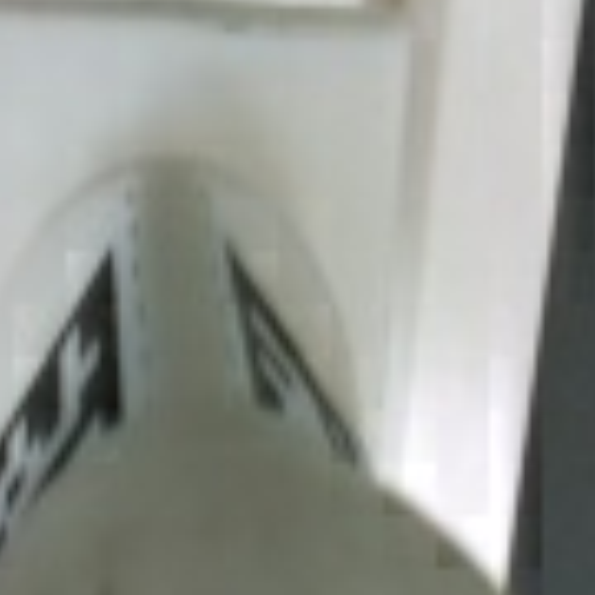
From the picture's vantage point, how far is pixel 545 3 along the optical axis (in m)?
0.154

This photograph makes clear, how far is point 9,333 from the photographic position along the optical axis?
10.9 centimetres

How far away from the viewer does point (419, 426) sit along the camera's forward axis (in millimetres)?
169

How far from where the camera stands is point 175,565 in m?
0.063

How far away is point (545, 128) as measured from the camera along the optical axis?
159 millimetres

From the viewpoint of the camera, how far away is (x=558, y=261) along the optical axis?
202 millimetres

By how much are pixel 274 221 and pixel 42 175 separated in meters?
0.025

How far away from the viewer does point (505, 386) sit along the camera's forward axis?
17.0 centimetres

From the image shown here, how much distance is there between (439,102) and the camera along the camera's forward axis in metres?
0.155

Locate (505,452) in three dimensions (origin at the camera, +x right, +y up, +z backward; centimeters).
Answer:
(3.4, -1.4, -17.3)

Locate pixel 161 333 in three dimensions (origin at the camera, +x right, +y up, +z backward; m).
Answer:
(-0.010, -0.002, -0.077)

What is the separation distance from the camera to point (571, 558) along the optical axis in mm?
220

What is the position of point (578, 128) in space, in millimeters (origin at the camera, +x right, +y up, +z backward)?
(51, 17, -195)
